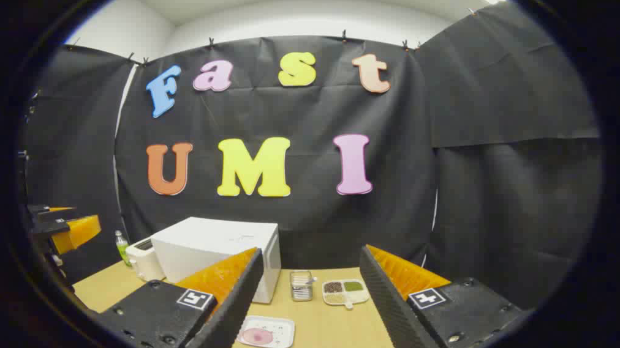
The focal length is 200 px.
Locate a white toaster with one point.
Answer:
(141, 257)

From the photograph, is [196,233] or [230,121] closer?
[196,233]

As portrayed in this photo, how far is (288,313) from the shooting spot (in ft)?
1.52

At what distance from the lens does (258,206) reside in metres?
0.89

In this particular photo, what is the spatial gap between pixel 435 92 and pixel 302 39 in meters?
0.80

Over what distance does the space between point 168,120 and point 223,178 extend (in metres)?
0.48

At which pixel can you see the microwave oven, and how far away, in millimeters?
[216, 252], 470 millimeters

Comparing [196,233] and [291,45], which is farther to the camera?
[291,45]

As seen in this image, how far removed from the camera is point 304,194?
885mm

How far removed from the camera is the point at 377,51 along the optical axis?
87.2cm

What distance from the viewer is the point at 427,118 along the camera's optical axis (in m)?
0.85

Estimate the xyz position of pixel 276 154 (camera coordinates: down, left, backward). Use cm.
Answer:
(-10.3, 15.5, -89.0)

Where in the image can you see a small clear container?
[301, 286]

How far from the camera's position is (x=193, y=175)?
82.1cm

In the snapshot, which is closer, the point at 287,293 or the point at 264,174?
the point at 287,293

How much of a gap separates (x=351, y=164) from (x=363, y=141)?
137mm

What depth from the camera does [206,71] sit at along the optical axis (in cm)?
81.8

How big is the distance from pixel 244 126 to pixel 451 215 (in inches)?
43.78

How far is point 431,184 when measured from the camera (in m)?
0.86

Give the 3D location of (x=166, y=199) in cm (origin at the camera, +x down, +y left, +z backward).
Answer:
(15.2, 74.3, -80.8)
